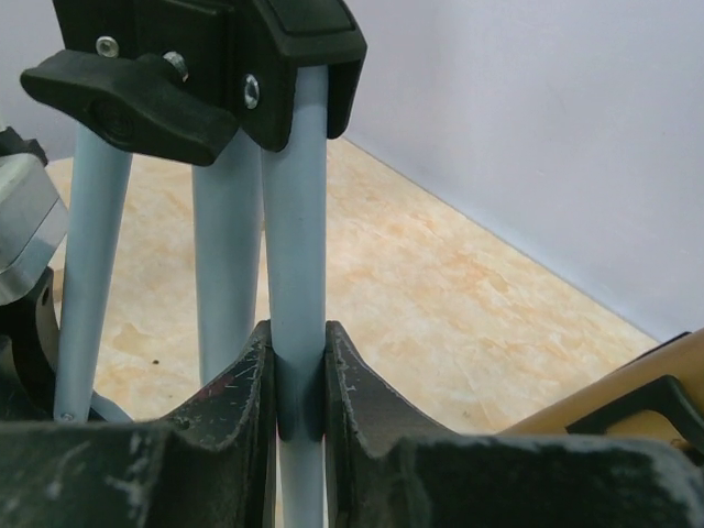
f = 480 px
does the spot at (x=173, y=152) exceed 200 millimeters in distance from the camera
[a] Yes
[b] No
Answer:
[b]
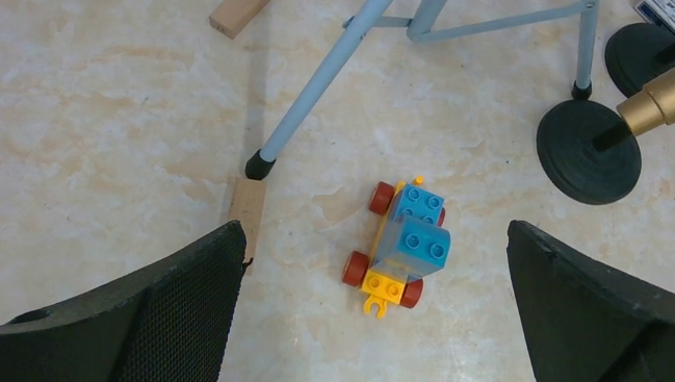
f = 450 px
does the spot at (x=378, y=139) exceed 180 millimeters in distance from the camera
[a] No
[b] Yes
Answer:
[b]
